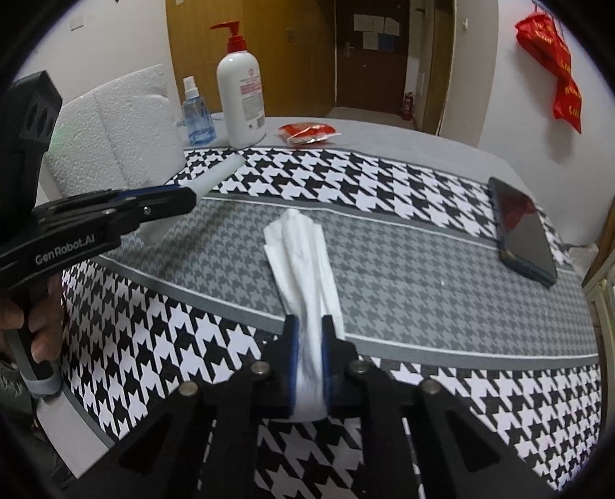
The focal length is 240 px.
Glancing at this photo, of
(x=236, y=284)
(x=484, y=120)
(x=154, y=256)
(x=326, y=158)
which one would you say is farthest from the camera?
(x=484, y=120)

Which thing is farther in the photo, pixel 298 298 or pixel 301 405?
pixel 298 298

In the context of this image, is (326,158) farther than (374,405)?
Yes

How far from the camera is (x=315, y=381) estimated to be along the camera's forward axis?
0.317 feet

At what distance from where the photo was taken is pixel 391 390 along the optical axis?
0.065 meters

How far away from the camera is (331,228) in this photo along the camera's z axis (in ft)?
0.609

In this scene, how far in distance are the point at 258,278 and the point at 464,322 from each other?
14.3 cm

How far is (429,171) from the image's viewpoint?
0.251 metres

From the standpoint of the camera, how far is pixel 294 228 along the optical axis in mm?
154

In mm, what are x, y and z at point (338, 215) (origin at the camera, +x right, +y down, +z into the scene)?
(26, -38, 195)

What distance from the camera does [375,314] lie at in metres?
0.137

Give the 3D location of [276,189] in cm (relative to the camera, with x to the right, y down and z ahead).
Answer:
(-3.2, -7.1, 22.6)

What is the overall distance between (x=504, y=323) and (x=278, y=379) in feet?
0.520

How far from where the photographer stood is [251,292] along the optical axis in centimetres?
15.0

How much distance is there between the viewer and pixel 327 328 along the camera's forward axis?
10.4cm

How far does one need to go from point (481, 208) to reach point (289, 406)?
0.866 feet

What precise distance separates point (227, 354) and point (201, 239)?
10.5 centimetres

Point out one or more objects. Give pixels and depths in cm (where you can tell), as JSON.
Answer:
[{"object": "small blue spray bottle", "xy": [196, 115], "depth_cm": 30.3}, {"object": "dark phone", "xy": [523, 234]}, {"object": "white folded cloth", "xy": [302, 253], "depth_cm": 14.1}]
